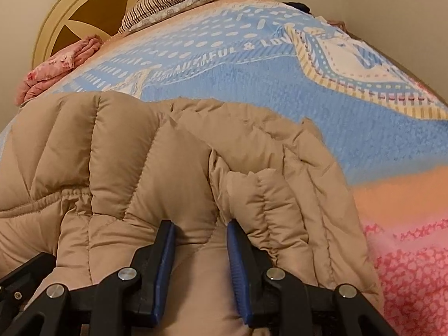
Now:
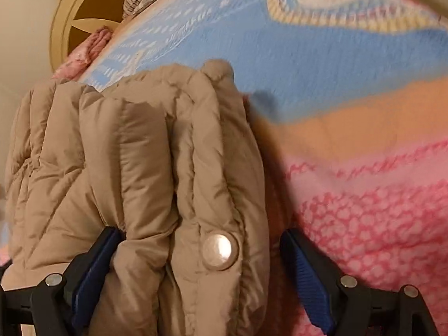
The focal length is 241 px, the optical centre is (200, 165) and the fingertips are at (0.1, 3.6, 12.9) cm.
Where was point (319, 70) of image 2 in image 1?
[363, 141]
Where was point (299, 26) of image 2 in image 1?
[338, 93]
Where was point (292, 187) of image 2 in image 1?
[371, 245]
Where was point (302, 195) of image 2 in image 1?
[377, 252]
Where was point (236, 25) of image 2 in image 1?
[270, 74]
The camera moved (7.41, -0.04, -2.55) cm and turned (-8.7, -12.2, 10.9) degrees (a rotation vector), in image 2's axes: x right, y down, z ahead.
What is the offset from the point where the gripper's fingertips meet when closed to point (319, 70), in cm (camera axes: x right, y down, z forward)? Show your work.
Same point in image 1: (363, 141)
Lens distortion: too large to triangulate
Estimated depth ≈ 15.7 cm
Right of the camera ≈ 9.0 cm
Down from the camera ≈ -7.2 cm
From the fingertips = (right, down, depth) - fingertips = (9.0, -7.2, 15.7) - (0.1, 3.6, 12.9) = (8.9, -10.8, 2.8) cm
Would the fingertips close on that exact spot? no
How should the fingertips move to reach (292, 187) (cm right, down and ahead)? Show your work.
Same point in image 1: (371, 245)
Lens distortion: too large to triangulate
Estimated depth ≈ 11.7 cm
Right of the camera ≈ 4.7 cm
Down from the camera ≈ 1.1 cm
From the fingertips = (right, down, depth) - fingertips = (4.7, 1.1, 11.7) - (0.1, 3.6, 12.9) = (4.6, -2.5, -1.2) cm
Would the fingertips close on that exact spot? no
